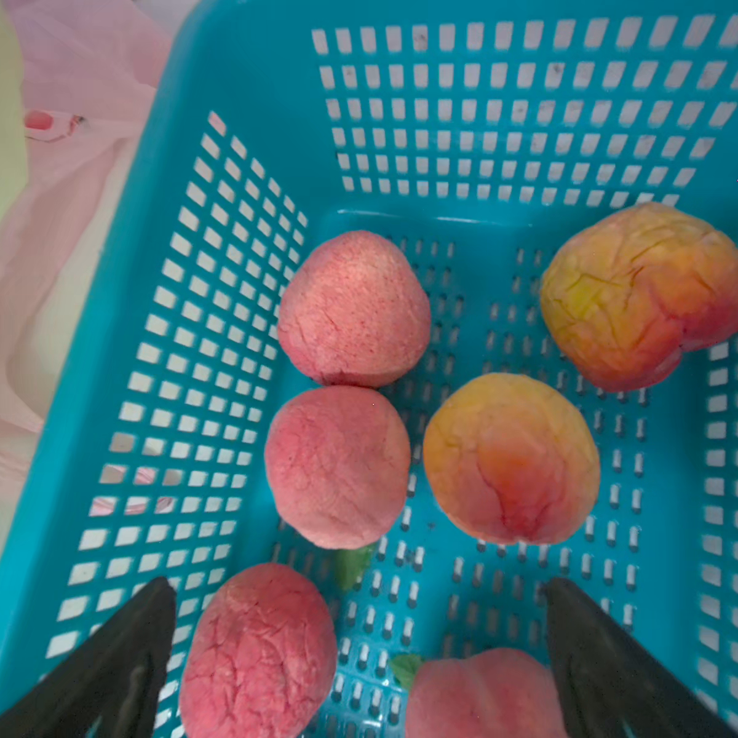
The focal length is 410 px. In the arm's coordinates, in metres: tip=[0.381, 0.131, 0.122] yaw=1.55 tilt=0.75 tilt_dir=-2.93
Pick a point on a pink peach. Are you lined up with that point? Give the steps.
Pink peach: at (257, 652)
Going straight down, the gripper lands at: (404, 541)
Offset right in the image ≈ -0.050 m
Offset up in the image ≈ -0.032 m
Image right, in the arm's axes = (cos(yaw), sin(yaw)) = (cos(1.55), sin(1.55)) = (0.021, 1.000)
Image up, in the arm's axes = (-sin(yaw), cos(yaw)) = (-1.000, 0.021)
Move = offset right × image right + offset up × image up = -0.050 × (0.021, 1.000) + (-0.032) × (-1.000, 0.021) = (0.031, -0.051) m
New position = tip + move = (0.381, 0.131) + (0.031, -0.051) = (0.412, 0.080) m
Distance to move = √(0.031² + (-0.051)²) = 0.060 m
Lined up (within 0.02 m)? 0.060 ≥ 0.02, so no
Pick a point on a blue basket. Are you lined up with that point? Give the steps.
Blue basket: at (525, 96)
Going straight down, the gripper lands at: (404, 541)
Offset right in the image ≈ 0.061 m
Offset up in the image ≈ 0.174 m
Image right, in the arm's axes = (cos(yaw), sin(yaw)) = (cos(1.55), sin(1.55)) = (0.021, 1.000)
Image up, in the arm's axes = (-sin(yaw), cos(yaw)) = (-1.000, 0.021)
Move = offset right × image right + offset up × image up = 0.061 × (0.021, 1.000) + 0.174 × (-1.000, 0.021) = (-0.173, 0.065) m
New position = tip + move = (0.381, 0.131) + (-0.173, 0.065) = (0.208, 0.196) m
Distance to move = √((-0.173)² + 0.065²) = 0.185 m
Lined up (within 0.02 m)? 0.185 ≥ 0.02, so no
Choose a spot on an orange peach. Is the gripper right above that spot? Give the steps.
Orange peach: at (510, 457)
Going straight down, the gripper lands at: (404, 541)
Offset right in the image ≈ 0.043 m
Offset up in the image ≈ 0.034 m
Image right, in the arm's axes = (cos(yaw), sin(yaw)) = (cos(1.55), sin(1.55)) = (0.021, 1.000)
Image up, in the arm's axes = (-sin(yaw), cos(yaw)) = (-1.000, 0.021)
Move = offset right × image right + offset up × image up = 0.043 × (0.021, 1.000) + 0.034 × (-1.000, 0.021) = (-0.033, 0.044) m
New position = tip + move = (0.381, 0.131) + (-0.033, 0.044) = (0.348, 0.175) m
Distance to move = √((-0.033)² + 0.044²) = 0.055 m
Lined up (within 0.02 m)? 0.055 ≥ 0.02, so no
